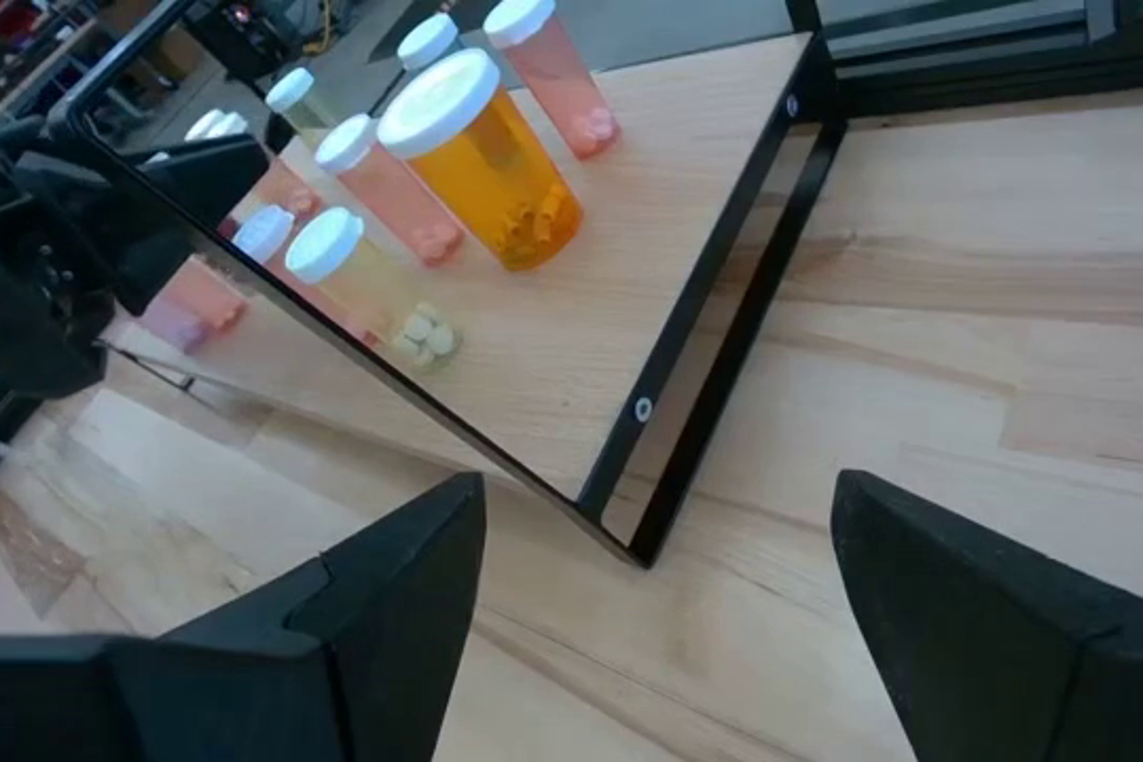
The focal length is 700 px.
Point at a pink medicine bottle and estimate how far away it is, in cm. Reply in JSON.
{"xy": [551, 49], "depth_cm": 22.4}
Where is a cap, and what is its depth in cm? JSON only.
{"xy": [443, 102], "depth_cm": 19.4}
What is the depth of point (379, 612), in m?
0.070
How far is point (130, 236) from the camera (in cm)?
26.0
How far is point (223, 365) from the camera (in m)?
0.326
